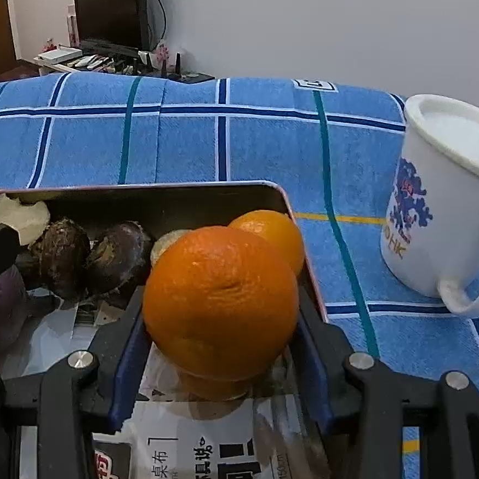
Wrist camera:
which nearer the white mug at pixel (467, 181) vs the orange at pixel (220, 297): the orange
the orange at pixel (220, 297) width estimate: 4.3 centimetres
